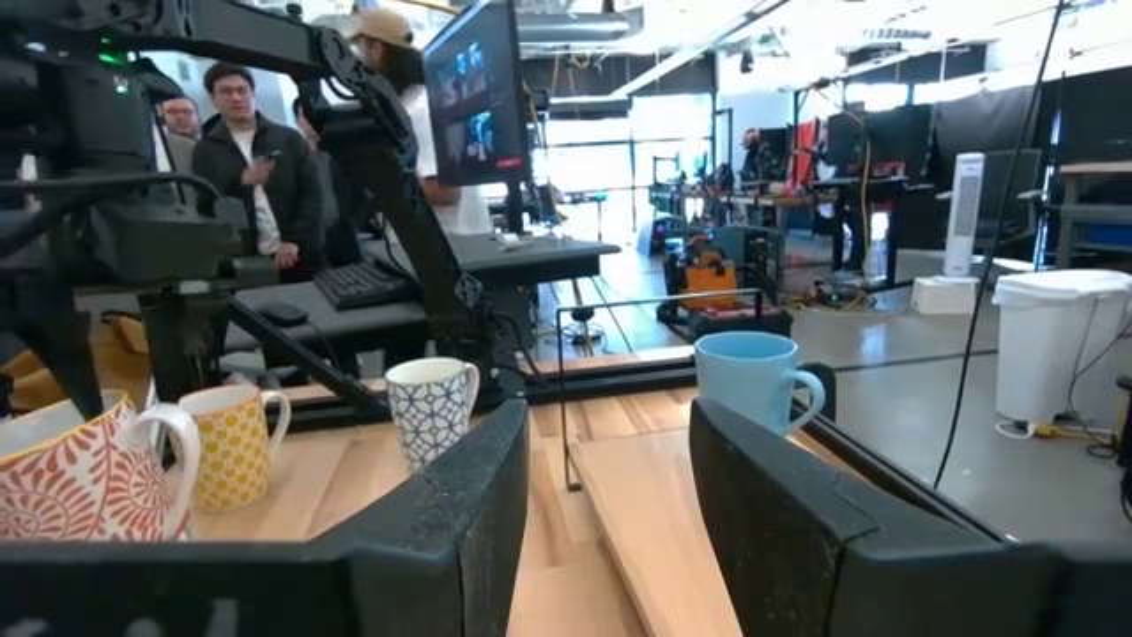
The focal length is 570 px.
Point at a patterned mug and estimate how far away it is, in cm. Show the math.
Location: (434, 383)
Opposite edges: (394, 419), (472, 404)
Apparent span = sqrt((472 - 394)^2 + (419 - 404)^2) = 79 px
Real span ≈ 8.2 cm
Depth = focal length * real span / apparent span = 570 * 8.2 / 79 = 59.2 cm
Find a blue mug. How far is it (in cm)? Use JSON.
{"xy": [749, 372], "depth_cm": 47.4}
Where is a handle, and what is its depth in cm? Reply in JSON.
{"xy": [167, 414], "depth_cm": 31.8}
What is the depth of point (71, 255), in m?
0.30
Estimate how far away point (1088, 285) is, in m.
2.25
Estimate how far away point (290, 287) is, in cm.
137.2
